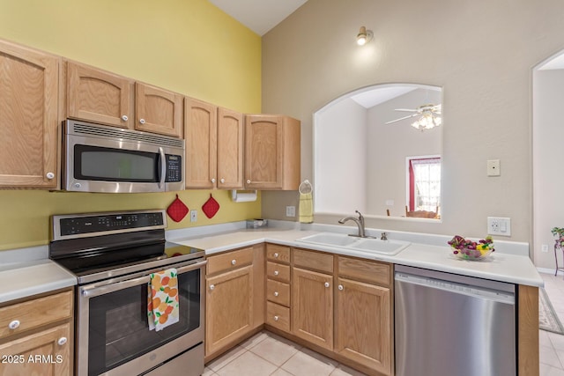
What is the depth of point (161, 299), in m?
1.631
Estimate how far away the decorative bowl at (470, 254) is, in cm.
168.7
